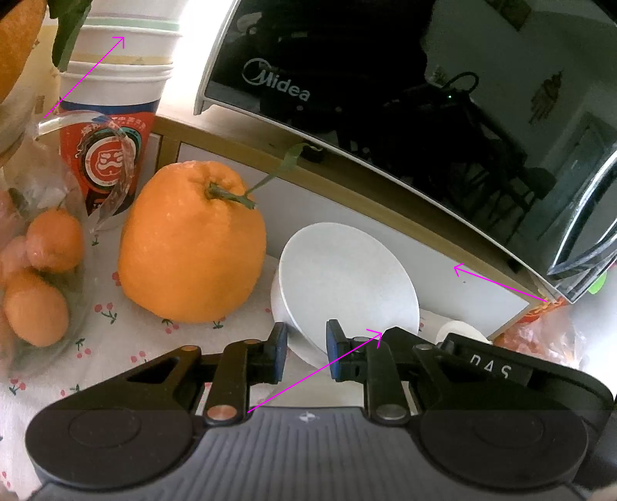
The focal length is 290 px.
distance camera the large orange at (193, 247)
approx. 6.0 inches
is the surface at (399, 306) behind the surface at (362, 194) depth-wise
no
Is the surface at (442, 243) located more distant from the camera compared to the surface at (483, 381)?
yes
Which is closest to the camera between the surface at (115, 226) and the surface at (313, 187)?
the surface at (115, 226)
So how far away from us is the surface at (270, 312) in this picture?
approx. 9.0 inches
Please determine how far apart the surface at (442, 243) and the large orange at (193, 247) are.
approx. 9.8 inches
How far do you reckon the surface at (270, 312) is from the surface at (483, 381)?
approx. 7.1 inches
